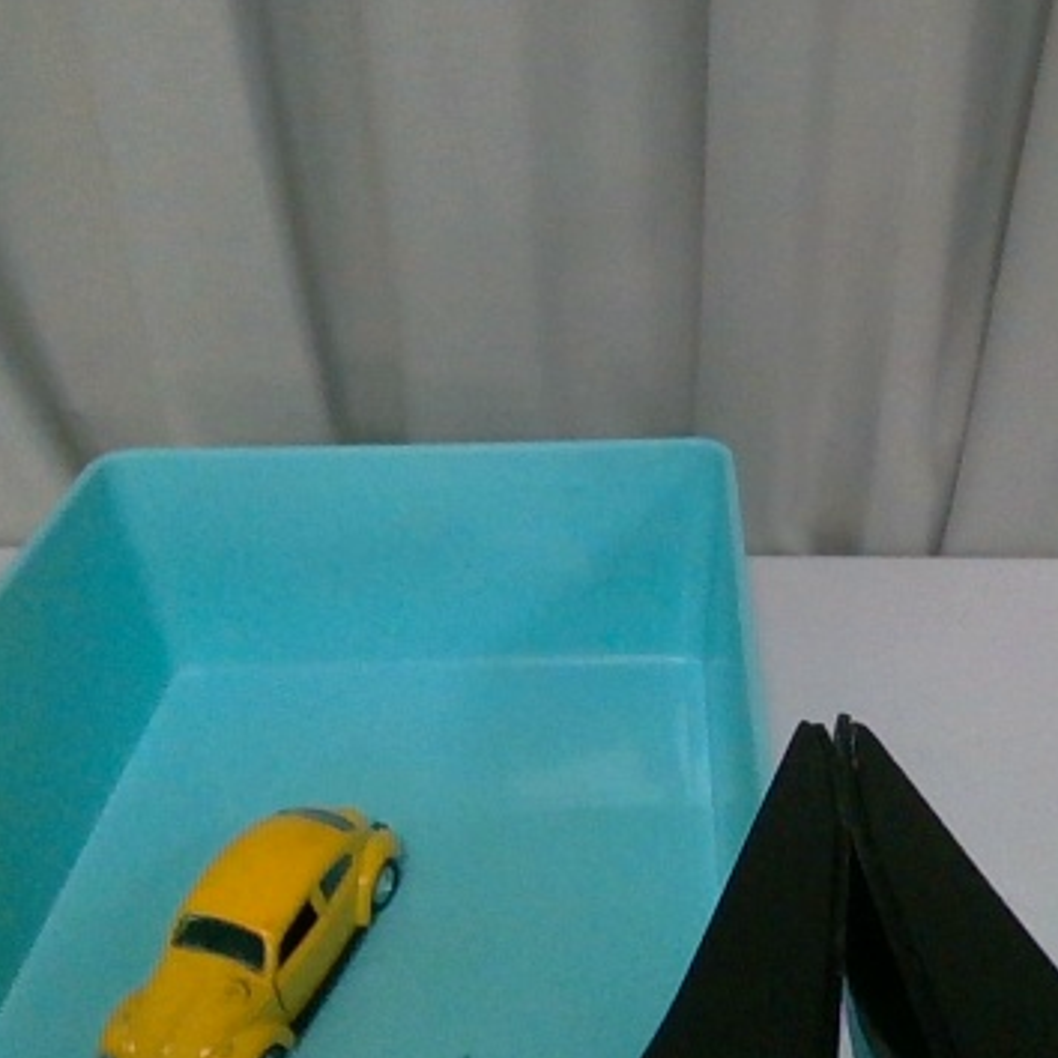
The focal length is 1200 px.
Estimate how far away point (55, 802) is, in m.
0.396
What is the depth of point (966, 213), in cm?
47.7
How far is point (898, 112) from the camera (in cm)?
44.8
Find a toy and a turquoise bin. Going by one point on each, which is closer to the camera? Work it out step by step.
Toy: at (195, 1047), depth ≈ 31.7 cm
Turquoise bin: at (473, 644), depth ≈ 49.4 cm
Comparison: 31.7 < 49.4
Answer: toy
